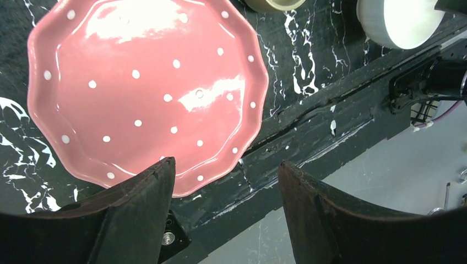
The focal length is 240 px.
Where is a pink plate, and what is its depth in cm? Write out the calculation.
Position in the image: (148, 73)
Opposite edges: (28, 98), (264, 98)
Apparent size = 264 − 28 = 236 px
Actual size ≈ 19.3 cm
Depth = focal length × actual size ÷ apparent size = 240 × 19.3 ÷ 236 = 19.6 cm
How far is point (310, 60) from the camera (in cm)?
32.5
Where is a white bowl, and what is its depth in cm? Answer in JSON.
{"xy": [399, 22], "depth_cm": 28.2}
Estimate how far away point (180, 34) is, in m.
0.207
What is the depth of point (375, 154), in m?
0.450
